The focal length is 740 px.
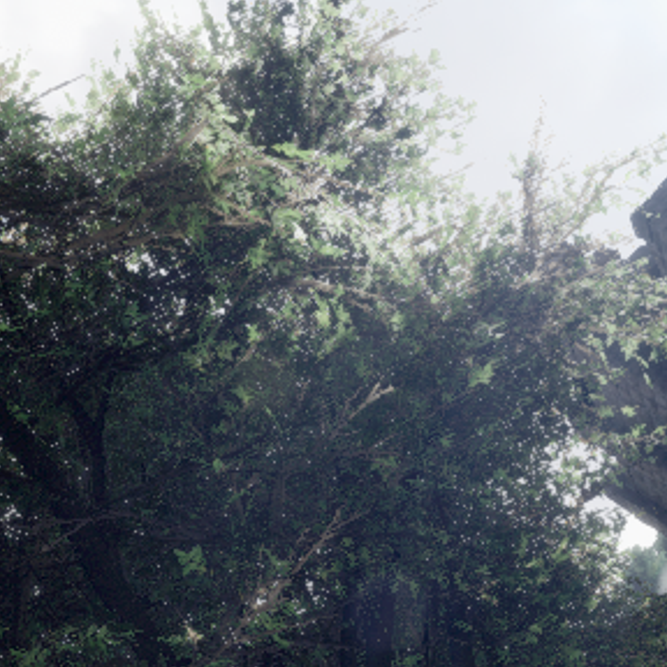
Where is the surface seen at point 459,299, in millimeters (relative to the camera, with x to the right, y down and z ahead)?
(549, -112, 3343)

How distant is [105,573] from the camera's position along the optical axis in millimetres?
2880

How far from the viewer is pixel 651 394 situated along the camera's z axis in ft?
49.8

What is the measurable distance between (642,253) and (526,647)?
954cm

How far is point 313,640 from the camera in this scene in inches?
155

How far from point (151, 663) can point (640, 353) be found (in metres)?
14.0

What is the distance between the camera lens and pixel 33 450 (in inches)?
118

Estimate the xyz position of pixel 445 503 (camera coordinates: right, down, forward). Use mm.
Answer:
(836, 1297, 5392)

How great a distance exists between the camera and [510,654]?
18.3 ft

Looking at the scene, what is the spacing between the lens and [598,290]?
239 inches

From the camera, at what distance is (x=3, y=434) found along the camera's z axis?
2.97 m

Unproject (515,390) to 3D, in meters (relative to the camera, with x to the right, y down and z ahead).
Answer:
(1.57, 0.55, 6.49)

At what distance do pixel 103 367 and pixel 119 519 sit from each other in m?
0.90

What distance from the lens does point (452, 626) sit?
18.3ft

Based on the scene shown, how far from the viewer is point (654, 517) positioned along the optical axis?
2224cm

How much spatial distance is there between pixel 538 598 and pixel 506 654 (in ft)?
1.95
